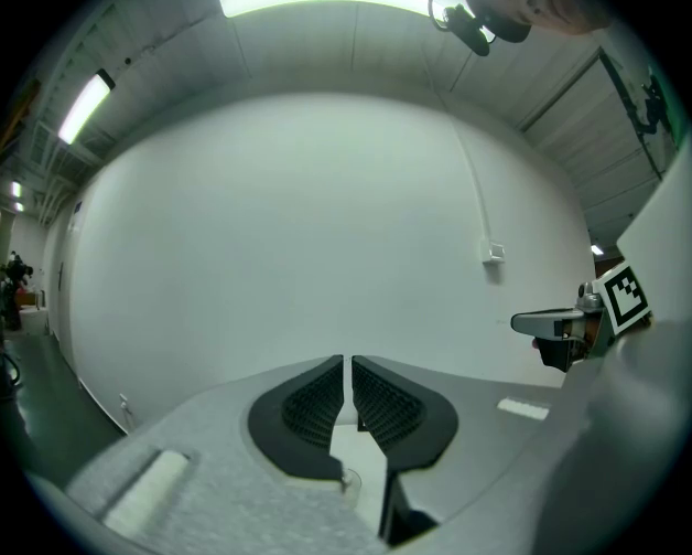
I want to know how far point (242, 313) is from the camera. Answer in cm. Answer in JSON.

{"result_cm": 46.0}

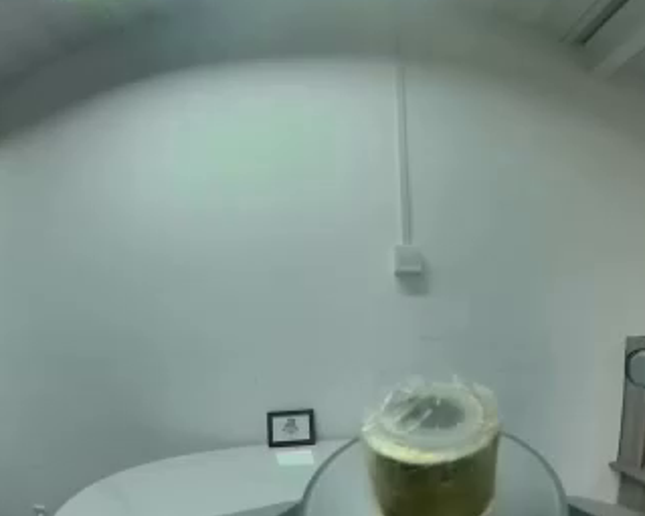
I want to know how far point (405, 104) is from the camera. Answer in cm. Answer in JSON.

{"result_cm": 117.0}

